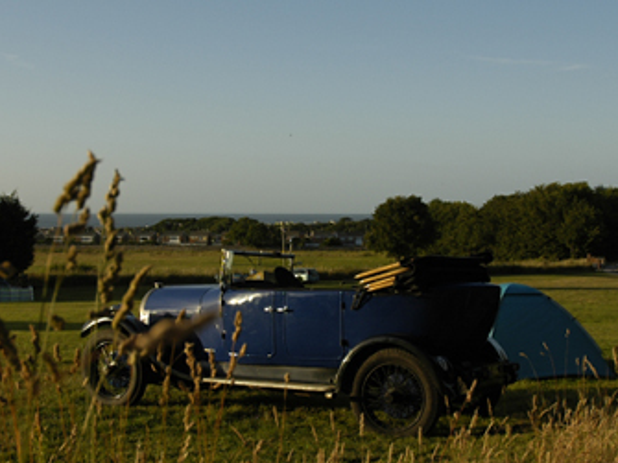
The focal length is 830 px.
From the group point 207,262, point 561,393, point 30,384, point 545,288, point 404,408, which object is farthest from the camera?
point 207,262

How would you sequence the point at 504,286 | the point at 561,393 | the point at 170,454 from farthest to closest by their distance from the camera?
the point at 504,286, the point at 561,393, the point at 170,454

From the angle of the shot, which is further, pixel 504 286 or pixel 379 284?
pixel 504 286

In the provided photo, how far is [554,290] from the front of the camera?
35.6 metres

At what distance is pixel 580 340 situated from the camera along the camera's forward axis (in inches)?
411

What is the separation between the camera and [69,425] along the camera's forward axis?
6.51 m

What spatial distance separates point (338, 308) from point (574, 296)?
25324 millimetres

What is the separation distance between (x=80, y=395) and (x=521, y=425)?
460cm

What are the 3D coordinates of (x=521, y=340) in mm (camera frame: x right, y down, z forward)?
(2656, 1366, 10342)

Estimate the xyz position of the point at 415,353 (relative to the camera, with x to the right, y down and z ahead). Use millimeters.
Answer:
(854, 973, 6578)

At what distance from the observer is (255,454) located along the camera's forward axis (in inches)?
113

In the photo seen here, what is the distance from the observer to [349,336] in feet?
23.4

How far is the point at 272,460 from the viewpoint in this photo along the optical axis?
5.51 m

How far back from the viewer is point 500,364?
7295 mm

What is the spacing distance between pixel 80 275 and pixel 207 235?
104ft

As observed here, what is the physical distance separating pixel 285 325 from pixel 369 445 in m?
1.52

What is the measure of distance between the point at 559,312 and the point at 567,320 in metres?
0.13

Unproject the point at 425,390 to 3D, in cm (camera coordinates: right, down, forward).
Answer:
(93, 127, 656)

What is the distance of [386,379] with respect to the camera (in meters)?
6.82

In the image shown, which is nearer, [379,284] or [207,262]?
[379,284]

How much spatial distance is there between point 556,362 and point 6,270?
31.5 feet

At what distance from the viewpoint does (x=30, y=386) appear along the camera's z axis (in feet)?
4.39

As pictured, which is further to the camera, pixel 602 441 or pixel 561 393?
pixel 561 393
